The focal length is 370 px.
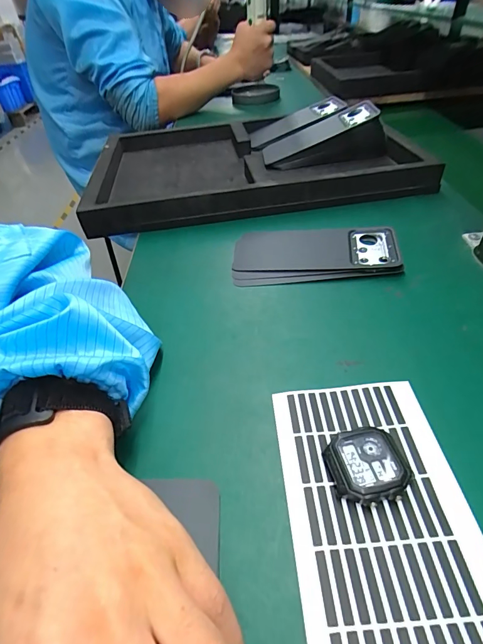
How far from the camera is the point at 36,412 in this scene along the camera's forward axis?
191mm

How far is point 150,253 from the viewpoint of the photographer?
407mm

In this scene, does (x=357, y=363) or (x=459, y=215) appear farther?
(x=459, y=215)

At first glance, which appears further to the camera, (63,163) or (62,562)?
(63,163)

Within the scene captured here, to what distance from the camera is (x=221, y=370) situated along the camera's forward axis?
278 millimetres

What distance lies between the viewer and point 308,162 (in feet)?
1.71

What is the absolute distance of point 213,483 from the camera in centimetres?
21.6

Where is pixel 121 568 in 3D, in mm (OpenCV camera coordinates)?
(-45, 93, 139)

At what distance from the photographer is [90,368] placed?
208mm

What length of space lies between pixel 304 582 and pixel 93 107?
3.088 ft

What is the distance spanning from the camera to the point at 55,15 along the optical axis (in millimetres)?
681

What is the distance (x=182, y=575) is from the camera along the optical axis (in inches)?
5.94

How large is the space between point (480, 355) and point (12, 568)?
297mm

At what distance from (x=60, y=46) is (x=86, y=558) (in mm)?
913

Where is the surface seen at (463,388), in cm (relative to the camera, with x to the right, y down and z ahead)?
(14.9, 4.5, 24.8)

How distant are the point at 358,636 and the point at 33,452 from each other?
0.17m

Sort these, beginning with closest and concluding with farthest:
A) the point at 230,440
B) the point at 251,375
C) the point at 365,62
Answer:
the point at 230,440 < the point at 251,375 < the point at 365,62

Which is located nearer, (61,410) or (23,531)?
(23,531)

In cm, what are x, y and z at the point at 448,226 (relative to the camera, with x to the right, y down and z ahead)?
(21.7, -10.0, 38.7)

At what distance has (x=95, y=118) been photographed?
0.83m

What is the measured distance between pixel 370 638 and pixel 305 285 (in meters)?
0.25

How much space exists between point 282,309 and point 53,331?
182 mm

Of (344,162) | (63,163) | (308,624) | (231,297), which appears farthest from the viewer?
(63,163)
